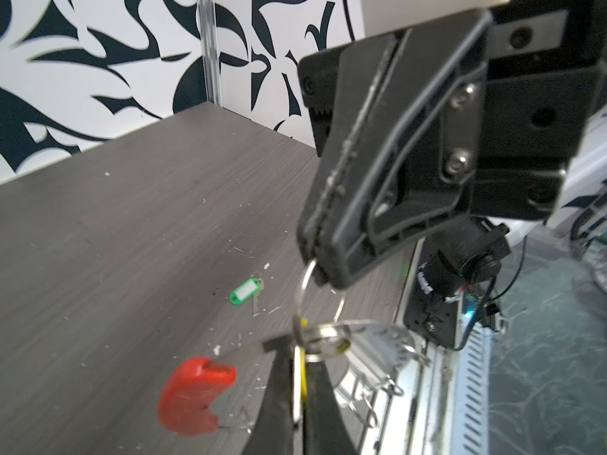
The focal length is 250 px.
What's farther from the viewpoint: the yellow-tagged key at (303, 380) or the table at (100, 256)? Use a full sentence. Of the pair the yellow-tagged key at (303, 380) and the table at (100, 256), the one farther out is the table.
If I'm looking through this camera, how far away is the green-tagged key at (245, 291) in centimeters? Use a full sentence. The distance from the camera to the green-tagged key at (245, 291) is 38.1 cm.
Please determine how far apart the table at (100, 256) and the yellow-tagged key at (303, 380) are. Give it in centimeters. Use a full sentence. The table at (100, 256) and the yellow-tagged key at (303, 380) are 44.2 cm apart.
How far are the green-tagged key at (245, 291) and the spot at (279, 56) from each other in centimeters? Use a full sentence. The actual distance between the green-tagged key at (245, 291) and the spot at (279, 56) is close to 60.0 cm.
